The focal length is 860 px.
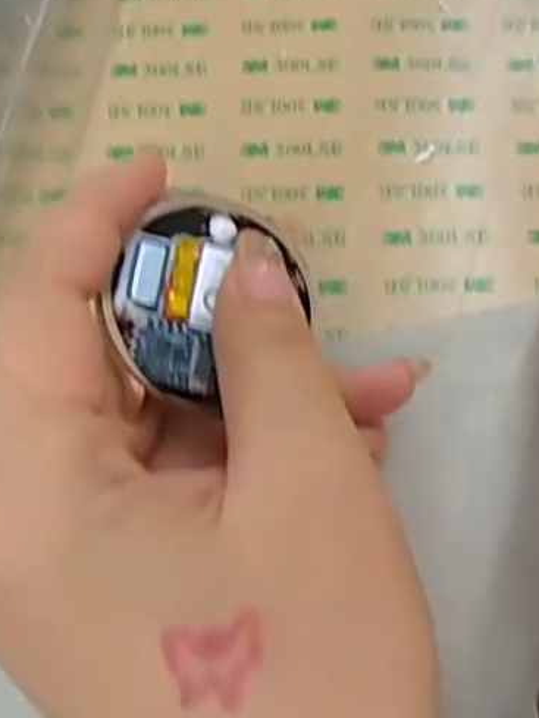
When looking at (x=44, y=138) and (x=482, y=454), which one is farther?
(x=44, y=138)

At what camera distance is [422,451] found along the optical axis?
19.7 cm

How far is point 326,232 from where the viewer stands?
0.217 metres

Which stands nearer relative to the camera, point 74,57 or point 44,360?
point 44,360

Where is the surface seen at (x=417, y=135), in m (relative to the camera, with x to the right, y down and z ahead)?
(0.039, -0.058, 0.224)

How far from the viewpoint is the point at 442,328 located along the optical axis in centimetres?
20.6

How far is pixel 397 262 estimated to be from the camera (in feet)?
0.699

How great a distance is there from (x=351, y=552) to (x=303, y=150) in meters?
0.127

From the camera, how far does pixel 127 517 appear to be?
0.130 meters

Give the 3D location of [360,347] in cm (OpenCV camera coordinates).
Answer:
(2.2, -0.3, 20.5)

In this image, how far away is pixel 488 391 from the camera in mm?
199

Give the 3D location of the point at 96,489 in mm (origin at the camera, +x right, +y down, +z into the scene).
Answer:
(-27, 20, 132)

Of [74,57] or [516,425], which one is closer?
[516,425]

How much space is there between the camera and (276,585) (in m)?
0.123

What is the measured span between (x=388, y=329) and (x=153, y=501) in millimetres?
91

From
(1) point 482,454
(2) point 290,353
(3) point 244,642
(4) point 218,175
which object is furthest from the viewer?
(4) point 218,175

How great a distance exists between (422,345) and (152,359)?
7.2cm

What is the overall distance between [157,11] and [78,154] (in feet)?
0.163

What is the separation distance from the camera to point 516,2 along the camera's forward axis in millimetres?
238

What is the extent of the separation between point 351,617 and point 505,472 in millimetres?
81

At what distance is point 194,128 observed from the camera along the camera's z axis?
0.228 m

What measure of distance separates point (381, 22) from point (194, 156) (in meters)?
0.065

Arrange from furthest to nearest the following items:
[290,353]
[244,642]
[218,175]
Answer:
[218,175], [290,353], [244,642]
